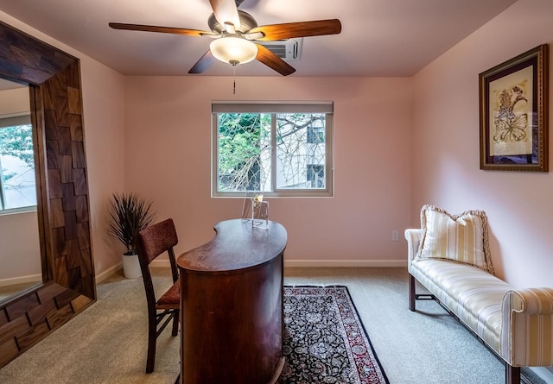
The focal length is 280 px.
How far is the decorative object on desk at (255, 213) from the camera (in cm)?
224.0
